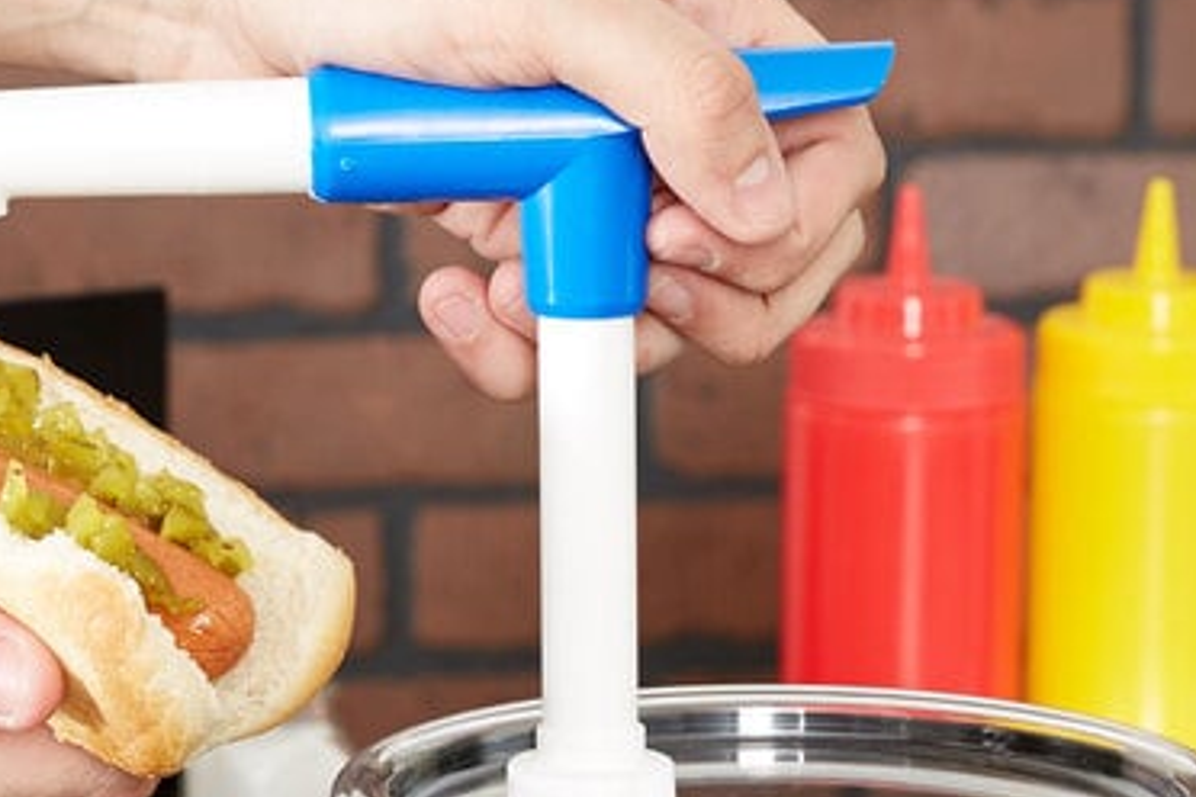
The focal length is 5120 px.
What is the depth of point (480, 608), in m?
1.978
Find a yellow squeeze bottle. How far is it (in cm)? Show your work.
Pixel: (1155, 506)
Edges: (1149, 191), (1162, 731)
Span in the image = √((1162 - 1149)² + (731 - 191)²) = 540 px
Real span ≈ 15.8 cm
Distance from the camera = focal length · real span / span in the image = 5120 · 15.8 / 540 = 149.8 cm
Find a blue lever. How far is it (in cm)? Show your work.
Pixel: (548, 159)
Edges: (316, 178), (882, 81)
Span in the image = √((882 - 316)² + (178 - 81)²) = 574 px
Real span ≈ 11.2 cm
Distance from the camera = focal length · real span / span in the image = 5120 · 11.2 / 574 = 99.9 cm
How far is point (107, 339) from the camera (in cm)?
155.1
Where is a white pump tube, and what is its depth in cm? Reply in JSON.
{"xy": [589, 615], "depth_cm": 100.6}
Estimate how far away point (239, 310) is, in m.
1.927
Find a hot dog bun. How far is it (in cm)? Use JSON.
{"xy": [30, 570], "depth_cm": 106.0}
